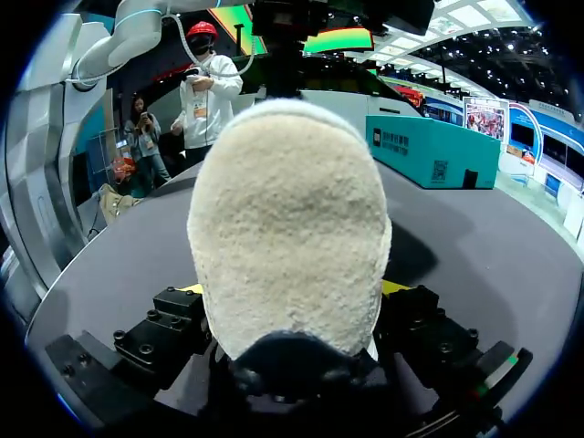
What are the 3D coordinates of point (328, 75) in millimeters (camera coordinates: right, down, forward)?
(422, -1790, 2099)

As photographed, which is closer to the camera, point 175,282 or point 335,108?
point 175,282

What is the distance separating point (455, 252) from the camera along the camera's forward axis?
0.509 ft

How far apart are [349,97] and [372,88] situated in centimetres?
42.6

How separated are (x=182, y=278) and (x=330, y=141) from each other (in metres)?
0.173

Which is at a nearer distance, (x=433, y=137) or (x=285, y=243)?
(x=285, y=243)

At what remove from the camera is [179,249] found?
7.43 inches

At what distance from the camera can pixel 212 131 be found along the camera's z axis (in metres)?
1.103

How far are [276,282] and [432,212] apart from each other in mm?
283

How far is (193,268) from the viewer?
0.535 feet

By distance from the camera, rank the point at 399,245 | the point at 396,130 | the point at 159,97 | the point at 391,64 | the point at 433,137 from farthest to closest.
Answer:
the point at 391,64 > the point at 159,97 > the point at 396,130 > the point at 433,137 > the point at 399,245

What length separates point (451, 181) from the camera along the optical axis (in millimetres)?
312

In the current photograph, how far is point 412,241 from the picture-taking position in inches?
7.24

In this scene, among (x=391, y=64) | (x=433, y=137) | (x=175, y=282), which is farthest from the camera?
(x=391, y=64)

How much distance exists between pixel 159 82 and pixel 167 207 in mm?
3275

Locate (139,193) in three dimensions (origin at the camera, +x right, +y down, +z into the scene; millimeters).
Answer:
(-1741, -179, 1624)

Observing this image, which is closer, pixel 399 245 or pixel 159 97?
pixel 399 245

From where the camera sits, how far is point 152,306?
0.115m

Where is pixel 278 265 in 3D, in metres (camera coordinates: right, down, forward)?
(-0.005, 0.015, 0.050)

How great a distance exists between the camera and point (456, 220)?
0.698 feet

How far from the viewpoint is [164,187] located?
0.421 meters

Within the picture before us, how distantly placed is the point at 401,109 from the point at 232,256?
119.02 inches

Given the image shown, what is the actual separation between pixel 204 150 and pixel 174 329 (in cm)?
131.0
